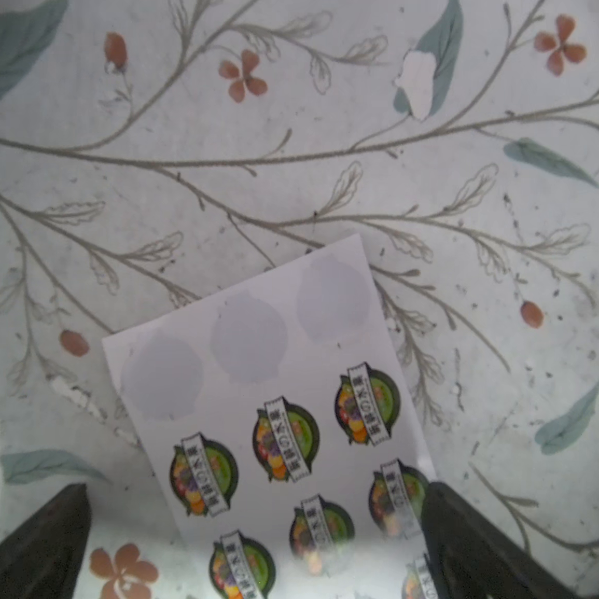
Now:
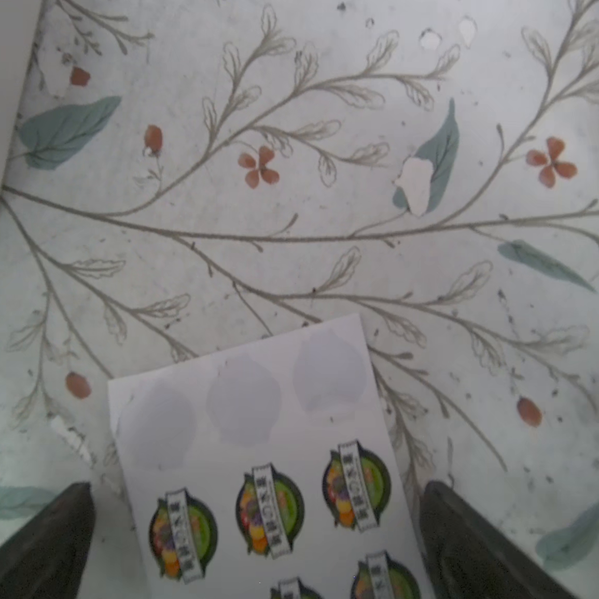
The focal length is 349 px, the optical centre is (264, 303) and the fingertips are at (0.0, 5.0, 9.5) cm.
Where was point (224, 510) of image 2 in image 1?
[241, 447]
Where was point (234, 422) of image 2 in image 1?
[241, 361]
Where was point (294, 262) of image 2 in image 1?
[292, 185]
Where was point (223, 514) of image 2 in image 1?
[241, 450]
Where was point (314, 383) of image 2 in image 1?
[318, 312]
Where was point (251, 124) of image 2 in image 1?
[229, 22]
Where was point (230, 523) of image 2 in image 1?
[248, 457]
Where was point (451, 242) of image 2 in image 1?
[456, 147]
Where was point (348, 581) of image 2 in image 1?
[365, 489]
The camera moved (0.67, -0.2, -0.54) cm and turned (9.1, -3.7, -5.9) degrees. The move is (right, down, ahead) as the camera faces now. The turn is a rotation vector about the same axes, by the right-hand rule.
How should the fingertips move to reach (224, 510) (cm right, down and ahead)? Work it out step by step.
Match in image 1: (241, 447)
Lens distortion: small, but non-square pixels can throw off triangulation
Estimated depth ≈ 9.0 cm
Right of the camera ≈ -1.0 cm
Down from the camera ≈ 5.0 cm
Offset = (right, down, depth) - fingertips = (-1.0, 5.0, 9.0) - (0.0, 5.0, 9.5) = (-1.0, 0.0, -0.5) cm
Between the fingers? yes
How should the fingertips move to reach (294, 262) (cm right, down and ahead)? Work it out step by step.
Match in image 1: (292, 185)
Lens distortion: small
Corrected for the turn = (292, 185) rotated by (-9.1, 3.7, 5.9) degrees = (322, 248)
Parallax in x = 322 - 294 = 28 px
Pixels from centre = 322 - 264 = 58 px
Depth = (focal length · move right - pixels from centre · move ahead) / parallax = (349 · 0.67 - 58 · (-0.54)) / 28 = (233.83 - (-31.32)) / 28 = 265.15 / 28 = 9.5 cm
Right of the camera = (x - centre x) · depth / focal length = (294 - 264) · 9.5 / 349 = 0.8 cm
Down from the camera = (y - centre y) · depth / focal length = (262 - 303) · 9.5 / 349 = -1.1 cm
Offset = (right, down, depth) - fingertips = (0.8, -1.1, 9.5) - (0.0, 5.0, 9.5) = (0.8, -6.1, 0.0) cm
Between the fingers? no
